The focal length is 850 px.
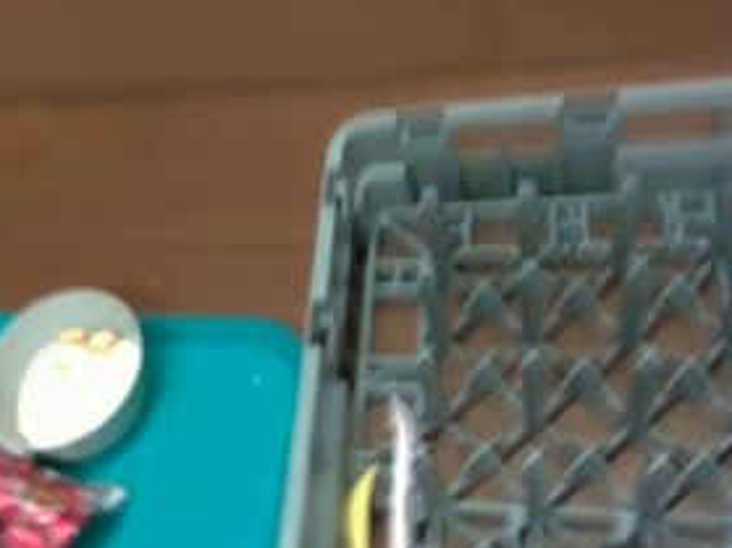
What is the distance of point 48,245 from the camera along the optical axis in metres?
0.673

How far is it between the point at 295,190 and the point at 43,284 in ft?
0.704

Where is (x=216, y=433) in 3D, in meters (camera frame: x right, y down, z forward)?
(-0.098, 0.104, 0.546)

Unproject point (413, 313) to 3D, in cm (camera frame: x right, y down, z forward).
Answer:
(2.8, 2.5, 56.6)

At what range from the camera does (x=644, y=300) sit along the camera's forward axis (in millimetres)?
494

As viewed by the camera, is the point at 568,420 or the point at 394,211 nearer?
the point at 568,420

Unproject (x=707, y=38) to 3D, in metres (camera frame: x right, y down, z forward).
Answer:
(0.229, -0.162, 0.637)

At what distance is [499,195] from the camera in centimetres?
58.1

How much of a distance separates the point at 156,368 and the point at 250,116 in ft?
0.802

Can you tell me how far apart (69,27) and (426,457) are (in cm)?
47.7

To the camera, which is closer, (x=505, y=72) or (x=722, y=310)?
(x=722, y=310)

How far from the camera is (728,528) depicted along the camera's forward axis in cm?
46.1

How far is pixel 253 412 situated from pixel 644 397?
0.228 meters

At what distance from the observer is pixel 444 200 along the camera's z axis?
0.587 meters

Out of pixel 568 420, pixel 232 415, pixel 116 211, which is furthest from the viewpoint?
pixel 116 211

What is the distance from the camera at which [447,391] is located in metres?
0.532

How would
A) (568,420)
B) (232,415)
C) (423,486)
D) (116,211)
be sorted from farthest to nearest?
(116,211)
(232,415)
(568,420)
(423,486)

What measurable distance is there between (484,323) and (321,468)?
0.159 meters

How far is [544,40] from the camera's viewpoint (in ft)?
2.155

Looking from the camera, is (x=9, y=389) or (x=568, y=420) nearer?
(x=568, y=420)

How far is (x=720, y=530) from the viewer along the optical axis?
46.2 centimetres

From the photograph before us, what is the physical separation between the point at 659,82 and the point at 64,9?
18.21 inches

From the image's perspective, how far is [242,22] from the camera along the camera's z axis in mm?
672
